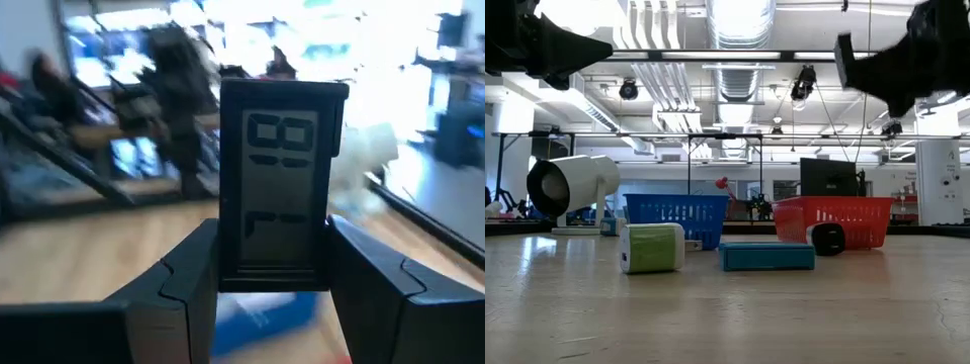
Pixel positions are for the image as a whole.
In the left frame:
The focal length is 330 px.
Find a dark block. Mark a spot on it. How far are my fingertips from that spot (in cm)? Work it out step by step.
Where the fingertips would meet: at (278, 234), depth ~ 10.9 cm
Dark block: at (278, 192), depth ~ 9.7 cm
Forward = object depth - fingertip depth = 9.7 - 10.9 = -1.2 cm
Right of the fingertips ~ -0.1 cm
Down from the fingertips ~ -1.4 cm
Total distance = sqrt(forward**2 + right**2 + down**2) = sqrt((-1.2)**2 + (-0.1)**2 + (-1.4)**2) = 1.8 cm
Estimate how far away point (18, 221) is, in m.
0.638
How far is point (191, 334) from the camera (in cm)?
6.6
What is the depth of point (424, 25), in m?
3.570
